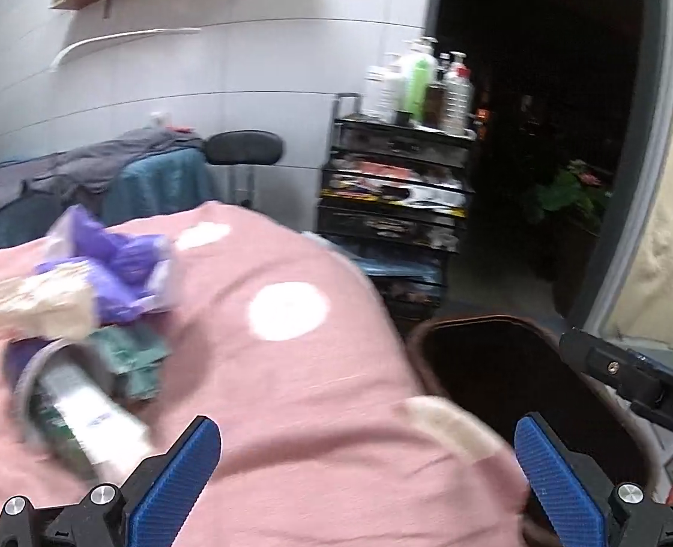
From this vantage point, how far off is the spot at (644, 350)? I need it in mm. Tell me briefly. Roughly 1396 mm from the viewpoint.
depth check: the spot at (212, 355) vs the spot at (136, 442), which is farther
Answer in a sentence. The spot at (212, 355) lies farther out.
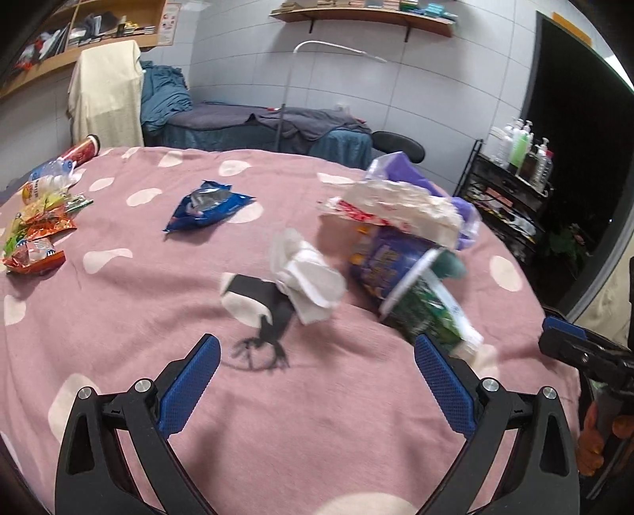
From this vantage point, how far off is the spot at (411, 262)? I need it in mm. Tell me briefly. Roughly 191 mm from the viewpoint.
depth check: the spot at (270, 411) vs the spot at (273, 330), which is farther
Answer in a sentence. The spot at (273, 330) lies farther out.
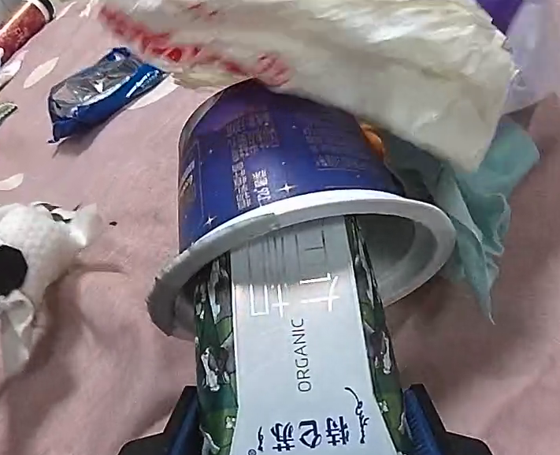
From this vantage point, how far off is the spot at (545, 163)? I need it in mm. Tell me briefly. Roughly 187 mm from the viewpoint.
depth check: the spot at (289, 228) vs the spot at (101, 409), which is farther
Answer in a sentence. The spot at (101, 409) lies farther out.
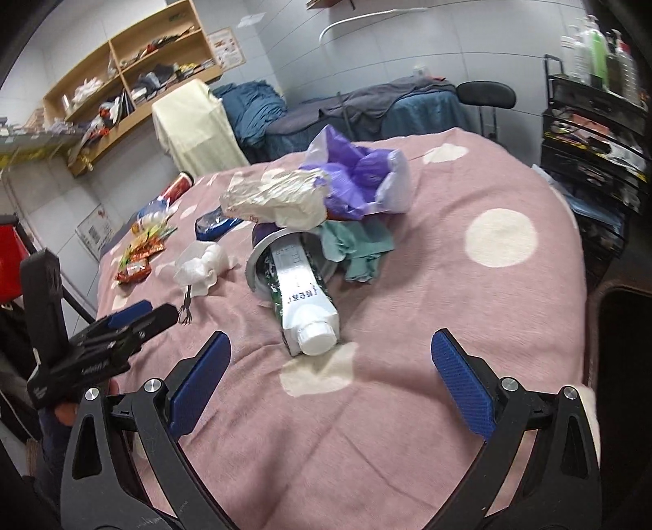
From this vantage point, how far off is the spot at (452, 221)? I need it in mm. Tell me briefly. Roughly 220 mm from the viewpoint.
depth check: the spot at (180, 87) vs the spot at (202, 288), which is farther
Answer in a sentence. The spot at (180, 87) lies farther out.
